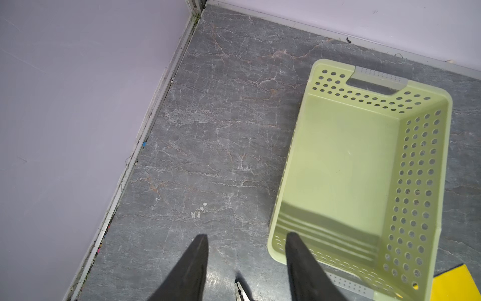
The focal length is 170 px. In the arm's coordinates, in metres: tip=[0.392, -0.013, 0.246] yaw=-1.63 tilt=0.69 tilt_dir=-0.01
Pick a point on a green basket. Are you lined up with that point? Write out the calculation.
Green basket: pixel (416, 182)
Spot straight below the gripper: (246, 206)
Error right in the picture ≈ 0.269 m
Error up in the picture ≈ 0.038 m
Picture right, in the arm's axes = (cos(yaw), sin(yaw)) = (cos(-1.63), sin(-1.63)) = (-0.059, -0.998)
Picture up, in the arm's axes = (-sin(yaw), cos(yaw)) = (0.998, -0.059)
Move = error right · picture right + error up · picture up = 0.269 · (-0.059, -0.998) + 0.038 · (0.998, -0.059) = (0.022, -0.271) m
Target = tip + move = (0.392, -0.013) + (0.022, -0.271) = (0.414, -0.284) m
Length of the move = √(0.022² + (-0.271)²) = 0.272 m
Lined up (within 0.02 m)? 0.272 ≥ 0.02, so no
